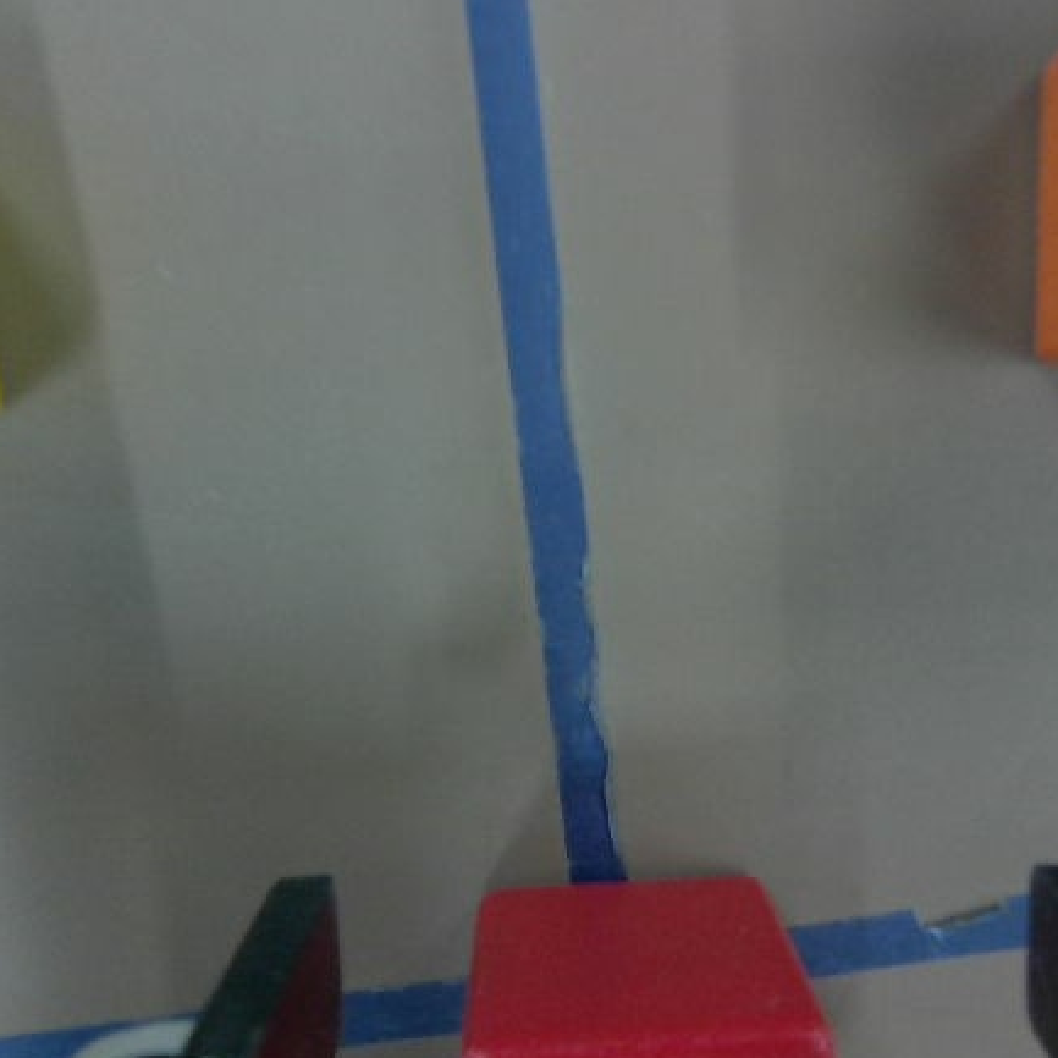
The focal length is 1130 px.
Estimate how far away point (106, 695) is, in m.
0.204
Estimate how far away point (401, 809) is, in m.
0.208
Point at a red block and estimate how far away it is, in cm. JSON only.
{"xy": [631, 976], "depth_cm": 17.8}
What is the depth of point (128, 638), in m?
0.203
